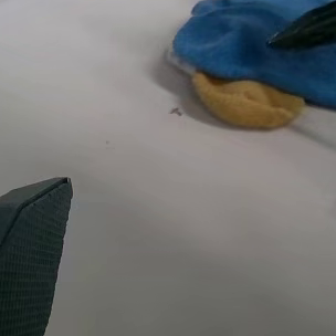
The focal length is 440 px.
the mustard-yellow sock at <249, 103> longest dimension = 6.4 centimeters
